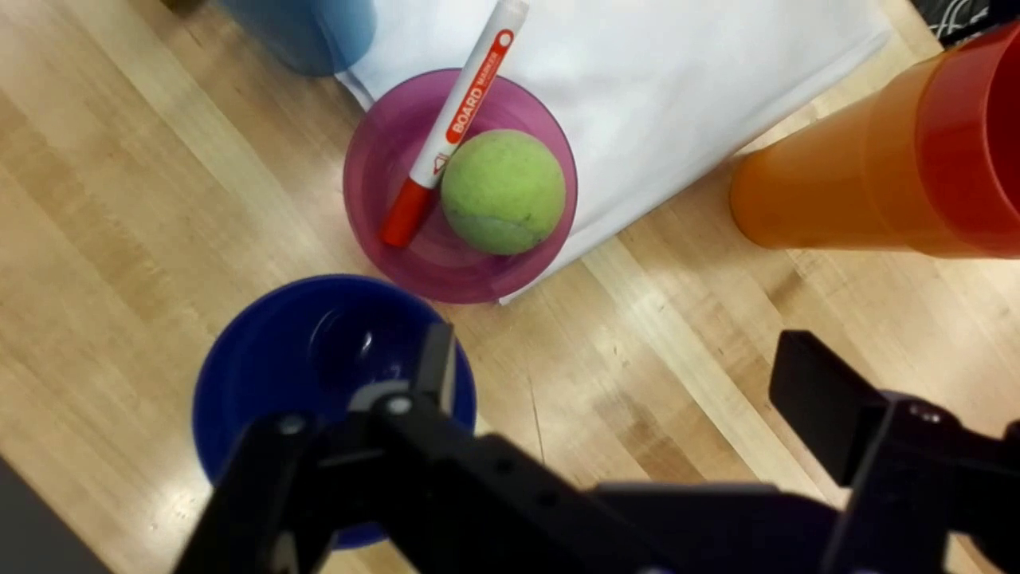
If you read the photo like a line of English text, does the dark blue cup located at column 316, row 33 come before or after the middle?
=> before
Which half of the photo would a careless crop have to discard to lose the dark blue cup, left or right?
=> left
